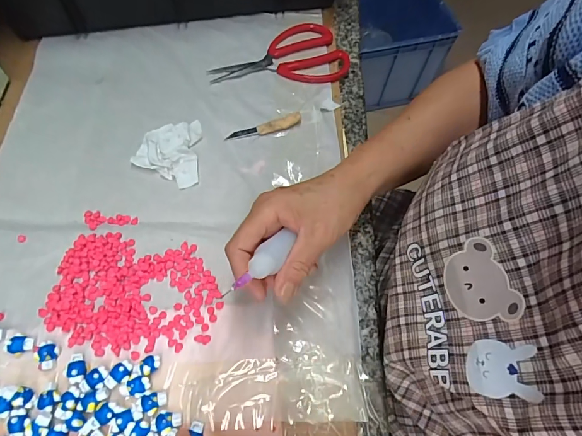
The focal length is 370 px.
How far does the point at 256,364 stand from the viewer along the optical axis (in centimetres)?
29.5

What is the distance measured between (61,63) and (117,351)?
14.38 inches

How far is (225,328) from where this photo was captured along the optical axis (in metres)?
0.307

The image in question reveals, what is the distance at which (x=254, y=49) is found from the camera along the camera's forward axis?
474 millimetres

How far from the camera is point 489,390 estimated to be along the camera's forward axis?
21.2 cm

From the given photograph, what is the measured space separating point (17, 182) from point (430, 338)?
0.409 m

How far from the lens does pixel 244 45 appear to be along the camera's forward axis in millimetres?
475

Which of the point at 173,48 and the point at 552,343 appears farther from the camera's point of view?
the point at 173,48

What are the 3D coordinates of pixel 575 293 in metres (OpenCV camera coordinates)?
(0.137, 0.036, 0.185)

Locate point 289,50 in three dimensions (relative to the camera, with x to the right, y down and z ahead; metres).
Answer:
(-0.002, -0.209, 0.465)

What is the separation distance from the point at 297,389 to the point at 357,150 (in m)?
0.201

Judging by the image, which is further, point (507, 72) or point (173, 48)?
point (173, 48)

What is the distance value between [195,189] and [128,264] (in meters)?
0.096

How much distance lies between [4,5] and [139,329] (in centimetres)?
45.8

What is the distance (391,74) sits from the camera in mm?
1333

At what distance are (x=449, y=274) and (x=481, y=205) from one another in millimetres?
49

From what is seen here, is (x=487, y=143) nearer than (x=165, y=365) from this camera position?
Yes

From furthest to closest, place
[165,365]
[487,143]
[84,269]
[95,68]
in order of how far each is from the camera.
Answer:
[95,68] → [84,269] → [165,365] → [487,143]

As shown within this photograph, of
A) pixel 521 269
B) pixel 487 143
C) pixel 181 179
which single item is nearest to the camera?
pixel 521 269

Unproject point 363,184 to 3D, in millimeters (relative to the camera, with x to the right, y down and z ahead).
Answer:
(57, -26, 297)

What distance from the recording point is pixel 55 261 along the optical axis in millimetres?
331

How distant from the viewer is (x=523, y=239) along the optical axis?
0.737 feet

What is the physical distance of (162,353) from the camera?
0.298 metres
